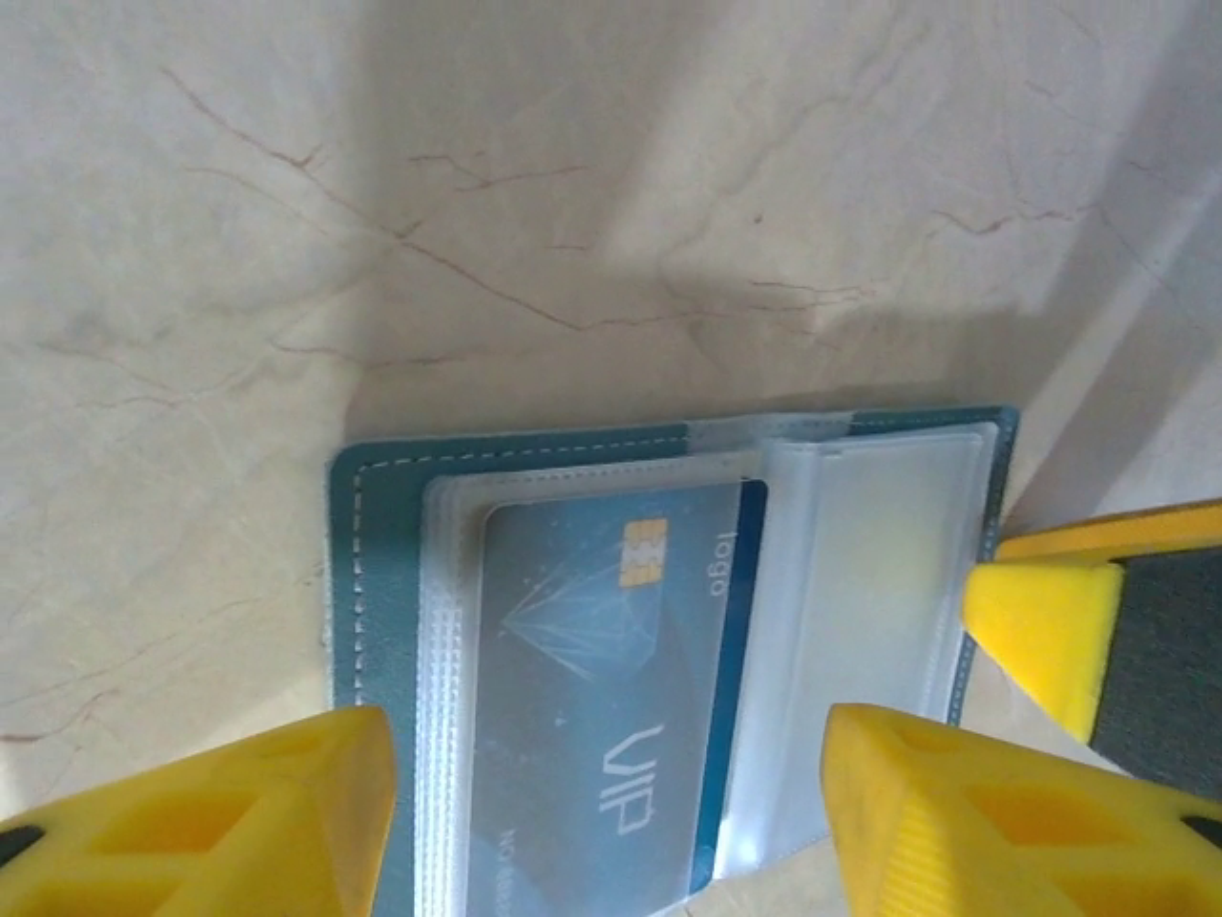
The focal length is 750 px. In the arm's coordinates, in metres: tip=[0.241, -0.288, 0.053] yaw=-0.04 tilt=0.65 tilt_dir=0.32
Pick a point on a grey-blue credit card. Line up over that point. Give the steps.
Grey-blue credit card: pixel (604, 591)
Spot straight below the gripper: (511, 666)
Gap right in the image ~ 0.017 m
Gap up in the image ~ 0.009 m
Image right, in the arm's axes = (cos(yaw), sin(yaw)) = (cos(-0.04), sin(-0.04)) = (0.999, -0.040)
Image up, in the arm's axes = (-sin(yaw), cos(yaw)) = (0.040, 0.999)
Move = gap right * image right + gap up * image up = 0.017 * (0.999, -0.040) + 0.009 * (0.040, 0.999) = (0.017, 0.008) m
Goal = tip + move = (0.241, -0.288) + (0.017, 0.008) = (0.258, -0.280) m
Length of the move = sqrt(0.017**2 + 0.008**2) = 0.019 m
Already lined up (within 0.02 m)? 0.019 < 0.02, so yes
